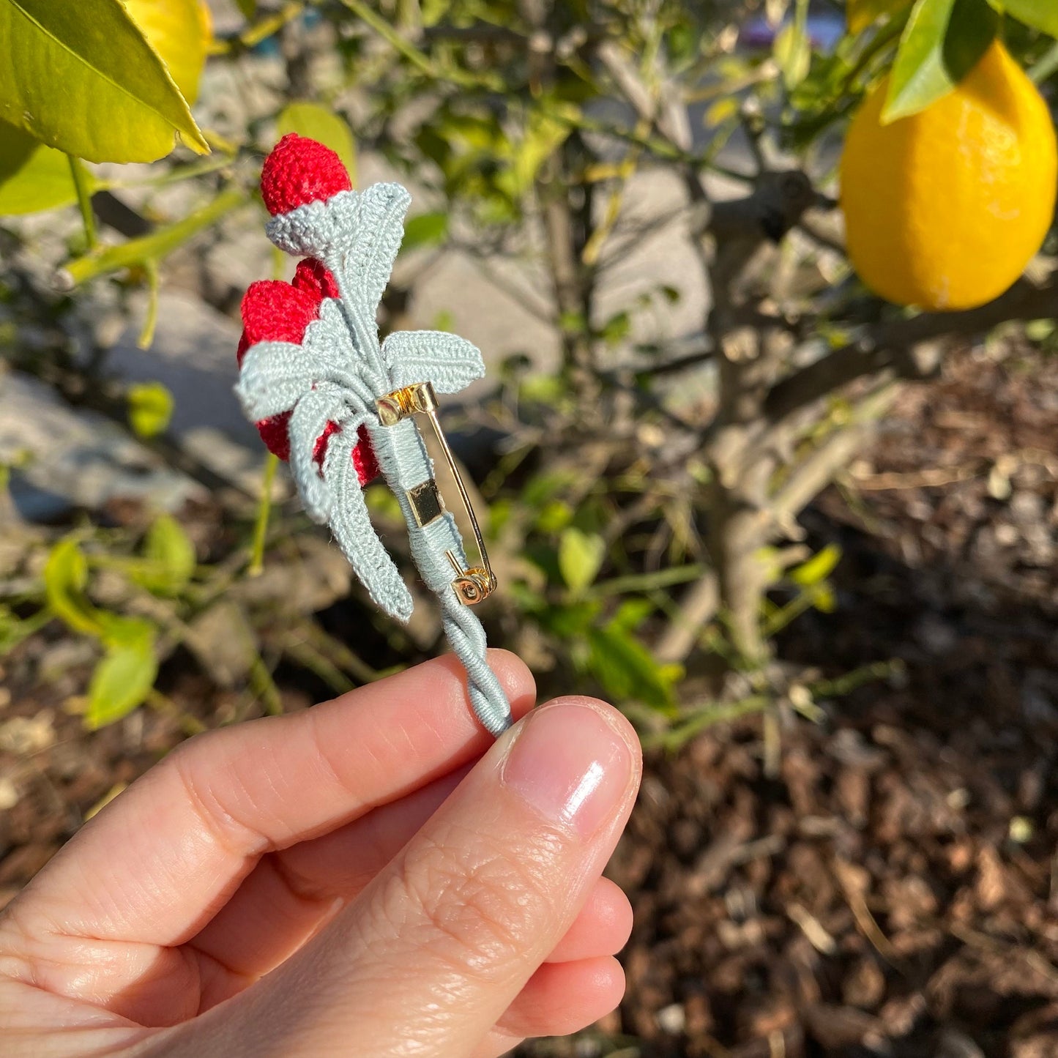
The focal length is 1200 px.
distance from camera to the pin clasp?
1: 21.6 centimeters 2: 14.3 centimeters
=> 2
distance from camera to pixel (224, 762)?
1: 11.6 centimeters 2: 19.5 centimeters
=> 2
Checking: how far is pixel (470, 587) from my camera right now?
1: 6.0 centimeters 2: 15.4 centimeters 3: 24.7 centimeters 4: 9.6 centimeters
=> 2
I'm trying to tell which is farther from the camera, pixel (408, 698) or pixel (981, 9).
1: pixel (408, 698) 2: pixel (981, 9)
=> 1
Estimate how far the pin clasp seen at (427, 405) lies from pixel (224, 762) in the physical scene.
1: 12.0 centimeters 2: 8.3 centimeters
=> 2
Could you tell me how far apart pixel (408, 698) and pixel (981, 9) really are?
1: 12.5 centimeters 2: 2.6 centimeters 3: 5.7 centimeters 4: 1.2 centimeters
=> 1
